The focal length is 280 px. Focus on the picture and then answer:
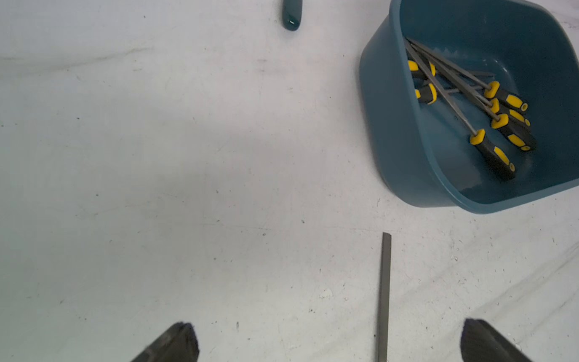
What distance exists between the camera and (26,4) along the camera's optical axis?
16.6cm

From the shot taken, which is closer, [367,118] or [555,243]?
[367,118]

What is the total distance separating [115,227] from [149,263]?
25mm

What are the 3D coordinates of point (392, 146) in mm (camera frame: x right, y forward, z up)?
(74, 193, 23)

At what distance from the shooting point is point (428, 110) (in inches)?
10.03

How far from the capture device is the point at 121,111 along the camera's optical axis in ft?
0.56

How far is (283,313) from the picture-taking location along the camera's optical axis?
18.2cm

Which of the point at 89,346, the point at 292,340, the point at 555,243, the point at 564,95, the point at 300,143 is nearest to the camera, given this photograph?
the point at 89,346

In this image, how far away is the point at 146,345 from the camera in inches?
6.19

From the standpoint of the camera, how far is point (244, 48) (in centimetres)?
20.5

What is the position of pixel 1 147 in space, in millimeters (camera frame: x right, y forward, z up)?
(-137, 153, 15)

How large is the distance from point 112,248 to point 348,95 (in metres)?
0.19

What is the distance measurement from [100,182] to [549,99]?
0.40 m

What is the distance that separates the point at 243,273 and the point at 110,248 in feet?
0.23

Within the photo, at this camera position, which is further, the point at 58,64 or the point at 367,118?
the point at 367,118

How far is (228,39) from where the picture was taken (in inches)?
7.93

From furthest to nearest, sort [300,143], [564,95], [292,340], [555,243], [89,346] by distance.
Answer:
[555,243] → [564,95] → [300,143] → [292,340] → [89,346]

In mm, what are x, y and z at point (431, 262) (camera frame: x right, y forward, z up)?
(120, 228, -64)

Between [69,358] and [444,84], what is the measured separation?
1.077ft

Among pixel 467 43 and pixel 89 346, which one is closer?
pixel 89 346

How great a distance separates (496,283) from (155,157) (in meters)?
0.30

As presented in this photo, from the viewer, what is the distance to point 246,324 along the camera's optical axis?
17.4 centimetres

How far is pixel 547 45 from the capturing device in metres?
0.26
